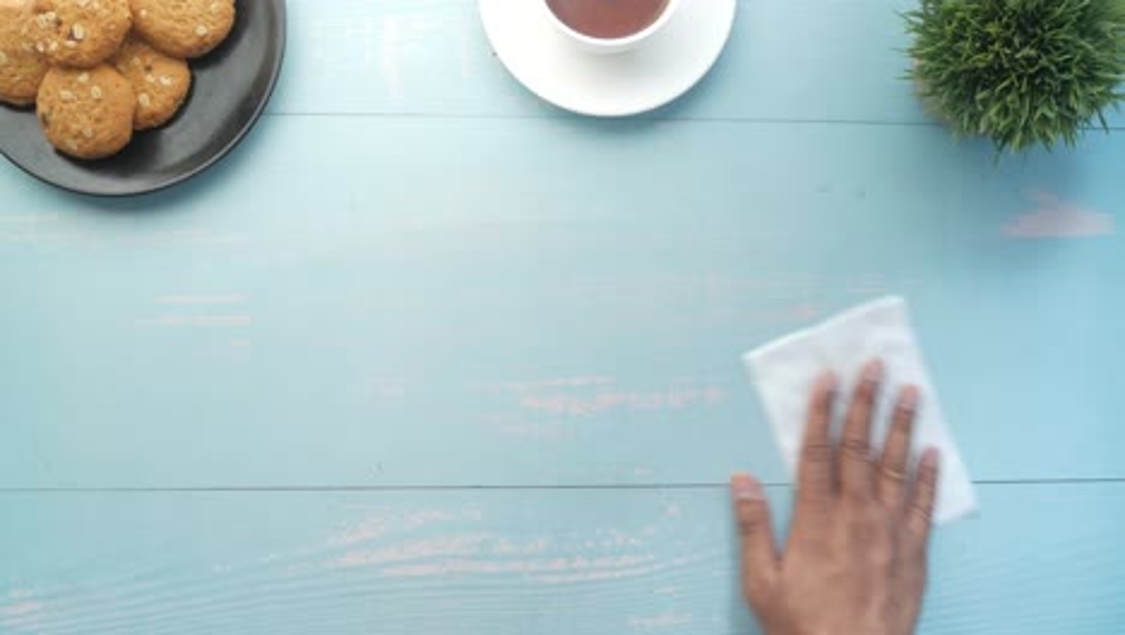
How far away does the cookie with oats at (87, 111) sit from the point where this was shot?
A: 0.689 meters
B: 0.388 meters
A
Depth of the white napkin at (847, 359) from the viewer?
A: 2.638 meters
B: 0.756 meters
C: 1.412 meters
B
I want to know how far the spot at (748, 215) is from the camera.
A: 0.351 meters
B: 0.517 meters
C: 0.762 meters
C
In the actual world, the cookie with oats at (87, 111) is how far from the white napkin at (847, 359)?
A: 0.962 meters
B: 0.242 meters
C: 0.482 meters
D: 1.919 meters
C
At what distance from the camera does the spot at (1044, 328) appear?
A: 0.544 meters
B: 1.095 meters
C: 0.772 meters
C
What is the distance between the camera and the spot at (582, 131)?
A: 0.753 meters
B: 1.358 meters
C: 2.451 meters
A
